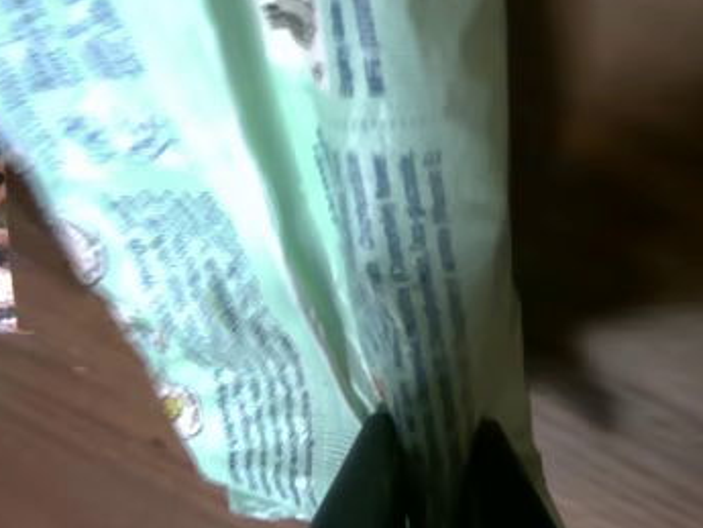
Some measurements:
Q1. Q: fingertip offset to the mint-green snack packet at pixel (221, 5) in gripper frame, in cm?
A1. 3.0 centimetres to the left, 6.0 centimetres up and 1.7 centimetres forward to reach the mint-green snack packet at pixel (221, 5).

